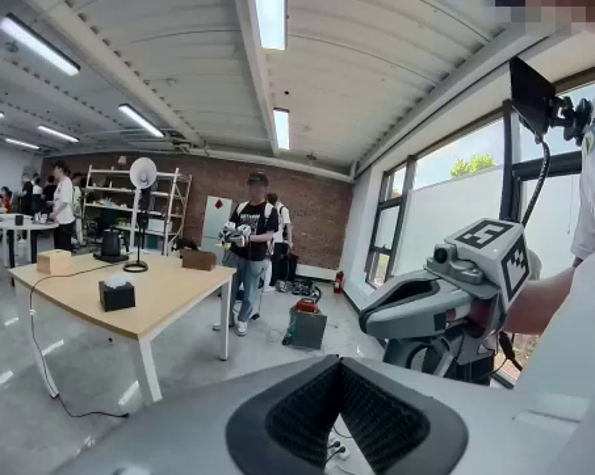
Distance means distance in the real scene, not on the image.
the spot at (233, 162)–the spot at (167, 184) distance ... 1.66m
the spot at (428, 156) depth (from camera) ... 2.25m
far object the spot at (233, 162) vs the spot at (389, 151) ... the spot at (233, 162)
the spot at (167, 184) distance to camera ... 4.47m
